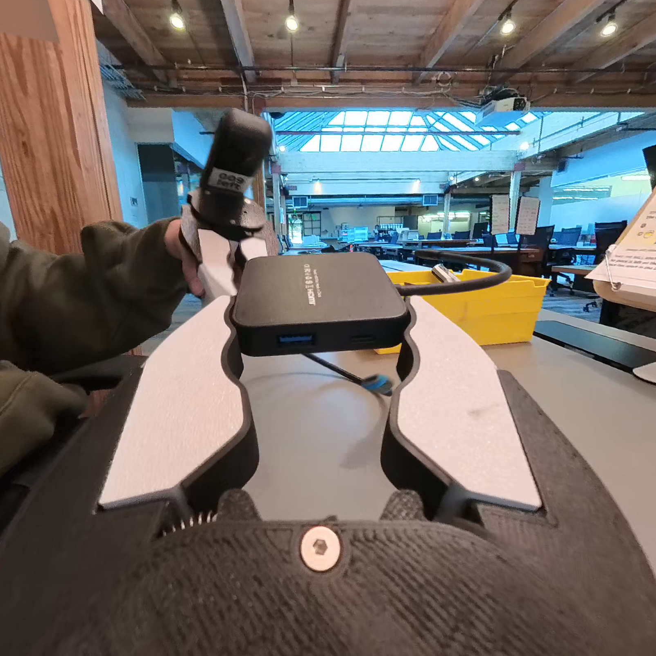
Estimate how far point (122, 36) lies from the switch near (319, 302) in the physical scene. approximately 5.70m
Estimate depth: the switch near (319, 302). approximately 0.12m
Distance of the bin near (476, 308) from the lens? approximately 0.50m
What is the Euclidean distance between point (603, 248) and the bin near (476, 308)? approximately 4.47m
